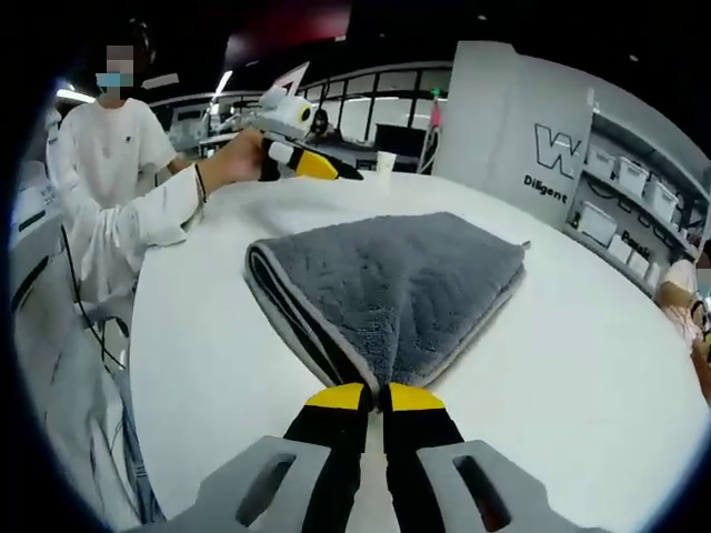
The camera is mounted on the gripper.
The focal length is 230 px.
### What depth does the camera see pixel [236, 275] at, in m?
0.199 m

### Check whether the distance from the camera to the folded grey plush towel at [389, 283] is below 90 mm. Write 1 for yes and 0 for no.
0

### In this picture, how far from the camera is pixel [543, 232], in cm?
62.0 cm

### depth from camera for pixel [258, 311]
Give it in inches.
6.6 in

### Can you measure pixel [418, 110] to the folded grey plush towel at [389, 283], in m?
4.131 m

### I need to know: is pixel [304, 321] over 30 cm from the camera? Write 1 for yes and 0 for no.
0

